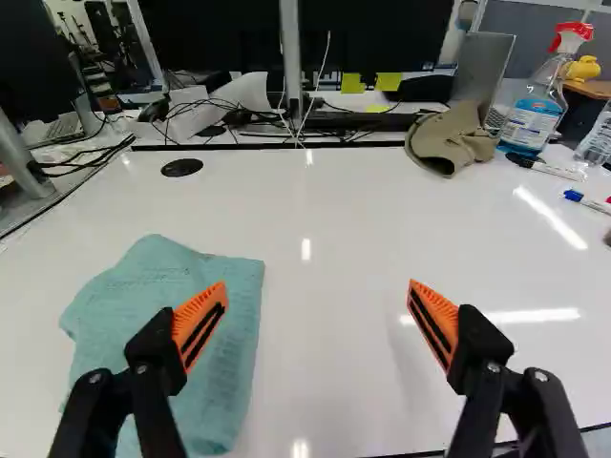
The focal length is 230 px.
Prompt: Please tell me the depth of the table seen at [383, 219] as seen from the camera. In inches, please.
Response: 15.1

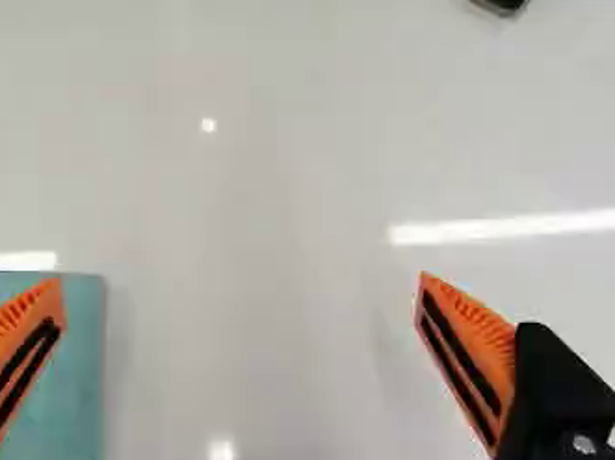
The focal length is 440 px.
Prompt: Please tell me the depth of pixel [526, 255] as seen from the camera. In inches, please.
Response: 12.7

